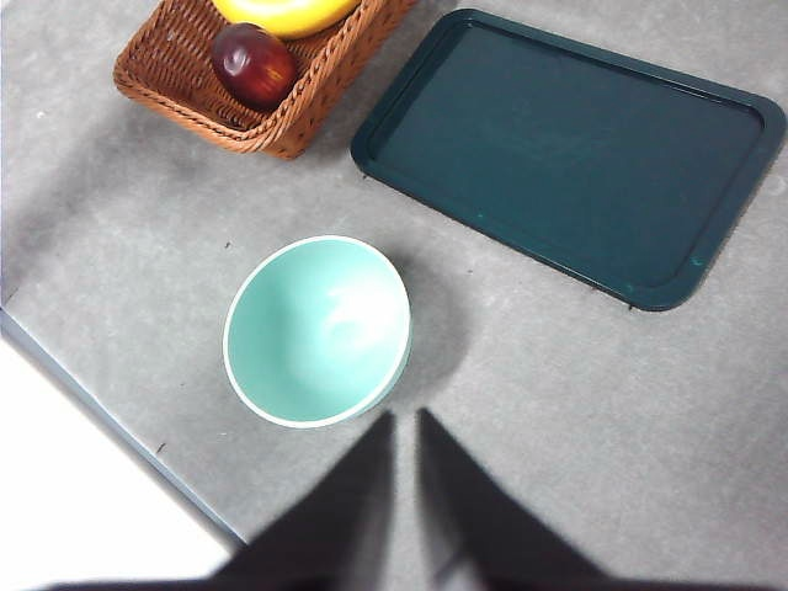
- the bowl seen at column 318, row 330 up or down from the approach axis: Down.
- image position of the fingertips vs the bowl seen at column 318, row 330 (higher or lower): Lower.
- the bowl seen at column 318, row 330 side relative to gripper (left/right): Left.
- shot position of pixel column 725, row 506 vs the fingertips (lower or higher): Lower.
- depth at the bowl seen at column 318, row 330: 387 millimeters.
